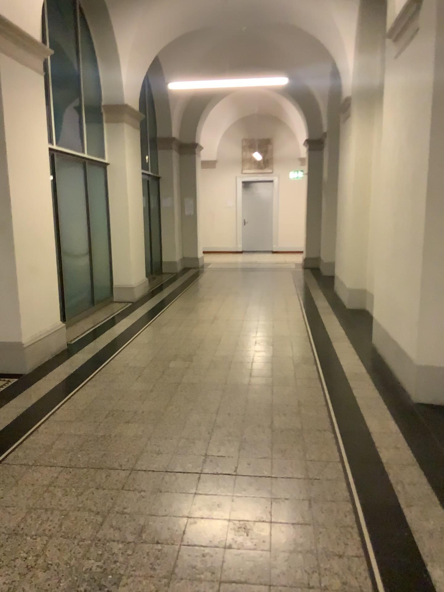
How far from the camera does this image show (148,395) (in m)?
3.90

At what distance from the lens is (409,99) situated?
3791 mm

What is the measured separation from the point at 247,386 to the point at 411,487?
170 cm

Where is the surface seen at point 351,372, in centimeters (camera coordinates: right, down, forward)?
(114, 73, 430)

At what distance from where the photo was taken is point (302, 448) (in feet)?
9.84

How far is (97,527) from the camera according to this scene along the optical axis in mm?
2295

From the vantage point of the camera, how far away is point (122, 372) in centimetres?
444

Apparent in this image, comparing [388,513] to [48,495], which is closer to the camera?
[388,513]

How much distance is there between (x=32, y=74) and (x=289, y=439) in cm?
386

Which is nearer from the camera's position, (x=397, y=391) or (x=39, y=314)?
(x=397, y=391)

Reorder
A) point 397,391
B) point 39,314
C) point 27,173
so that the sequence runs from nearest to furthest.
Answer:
point 397,391 → point 27,173 → point 39,314

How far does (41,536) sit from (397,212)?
3455 millimetres

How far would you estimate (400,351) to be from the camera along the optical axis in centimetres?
413

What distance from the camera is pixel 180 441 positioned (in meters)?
3.12

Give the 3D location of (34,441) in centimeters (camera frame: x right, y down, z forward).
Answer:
(-119, 97, 313)

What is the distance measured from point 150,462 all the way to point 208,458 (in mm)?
340

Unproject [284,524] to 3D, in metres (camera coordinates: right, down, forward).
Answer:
(0.30, 1.10, 2.30)

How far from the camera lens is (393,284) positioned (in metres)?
4.22

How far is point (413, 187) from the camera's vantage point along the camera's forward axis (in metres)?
3.74

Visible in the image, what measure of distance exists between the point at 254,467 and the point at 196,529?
0.62 metres

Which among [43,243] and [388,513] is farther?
[43,243]

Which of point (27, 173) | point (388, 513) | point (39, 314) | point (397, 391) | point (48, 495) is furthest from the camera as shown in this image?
point (39, 314)

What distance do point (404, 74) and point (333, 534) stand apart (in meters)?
3.42
